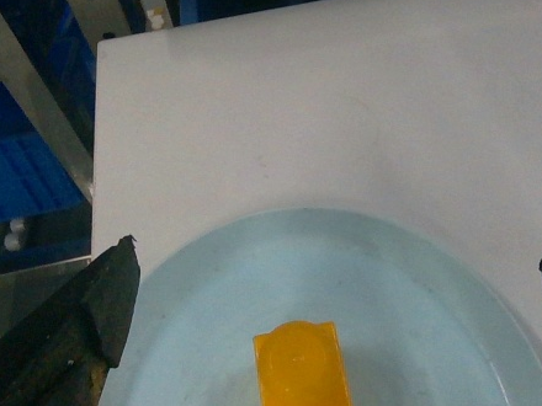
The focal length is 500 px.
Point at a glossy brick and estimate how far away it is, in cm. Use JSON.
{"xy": [306, 375], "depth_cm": 15.2}
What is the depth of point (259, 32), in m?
0.351
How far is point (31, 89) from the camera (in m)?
0.500
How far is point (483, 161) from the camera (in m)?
0.270
